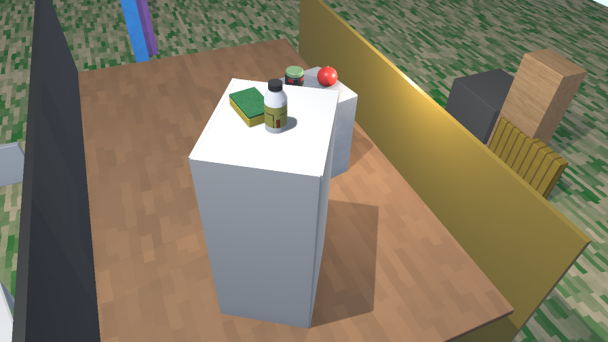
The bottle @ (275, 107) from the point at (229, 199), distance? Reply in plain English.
Approximately 222 millimeters.
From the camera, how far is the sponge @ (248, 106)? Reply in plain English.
Maybe 947 millimeters.
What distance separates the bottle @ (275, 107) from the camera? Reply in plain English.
The camera is 878 millimeters from the bottle @ (275, 107).
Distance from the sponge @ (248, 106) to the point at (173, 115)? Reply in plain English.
About 1165 millimeters, straight-line.
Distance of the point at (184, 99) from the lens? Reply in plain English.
Approximately 2099 millimeters.
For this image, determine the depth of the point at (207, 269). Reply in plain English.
Somewhere near 1392 millimeters.
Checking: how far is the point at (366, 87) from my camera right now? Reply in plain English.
I'd estimate 2025 millimeters.
